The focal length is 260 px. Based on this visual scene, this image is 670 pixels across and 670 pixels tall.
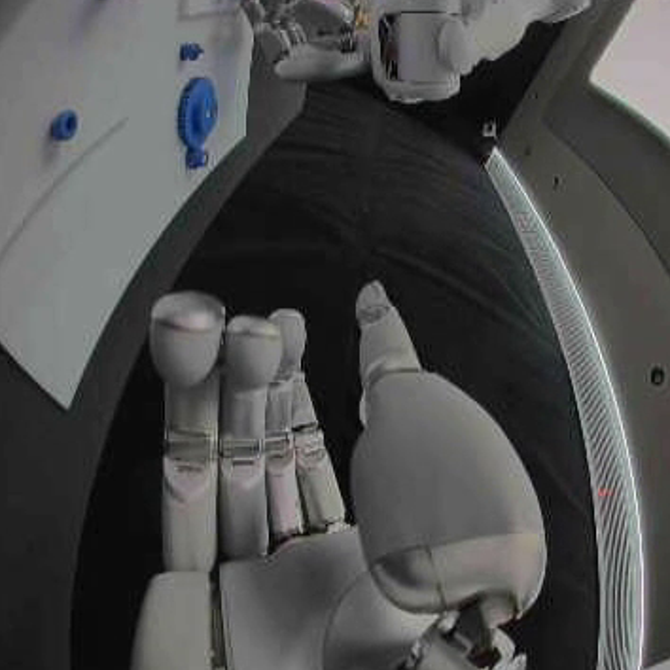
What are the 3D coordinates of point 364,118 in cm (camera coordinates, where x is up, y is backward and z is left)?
(124.9, -160.9, -18.9)

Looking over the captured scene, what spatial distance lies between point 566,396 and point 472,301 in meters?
0.713

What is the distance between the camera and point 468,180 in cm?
170.3

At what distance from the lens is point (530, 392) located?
920 millimetres

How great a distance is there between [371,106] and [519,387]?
6.298 feet

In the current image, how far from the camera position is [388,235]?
1.085 meters

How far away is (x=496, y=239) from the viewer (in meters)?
1.429

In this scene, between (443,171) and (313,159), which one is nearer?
(313,159)

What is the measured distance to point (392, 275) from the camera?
985 mm

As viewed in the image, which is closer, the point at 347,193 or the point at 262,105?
the point at 262,105

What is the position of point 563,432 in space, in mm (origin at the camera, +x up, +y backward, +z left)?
(-329, -864, -1075)

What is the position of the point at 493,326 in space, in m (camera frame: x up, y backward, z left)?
(0.050, -1.034, -0.717)

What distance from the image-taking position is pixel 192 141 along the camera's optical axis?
22.1cm

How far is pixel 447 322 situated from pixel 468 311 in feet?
0.514

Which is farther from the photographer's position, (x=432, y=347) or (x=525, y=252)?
(x=525, y=252)

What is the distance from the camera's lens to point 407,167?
4.732 feet

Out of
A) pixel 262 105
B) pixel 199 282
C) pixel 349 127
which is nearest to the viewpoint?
pixel 262 105

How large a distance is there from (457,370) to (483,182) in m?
1.688

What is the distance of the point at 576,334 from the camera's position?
41.95 inches

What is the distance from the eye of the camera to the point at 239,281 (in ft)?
2.708

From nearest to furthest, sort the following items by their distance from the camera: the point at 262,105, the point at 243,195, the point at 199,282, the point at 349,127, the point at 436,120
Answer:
the point at 262,105
the point at 199,282
the point at 243,195
the point at 349,127
the point at 436,120

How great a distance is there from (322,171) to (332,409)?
93.1cm

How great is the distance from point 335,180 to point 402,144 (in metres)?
0.771
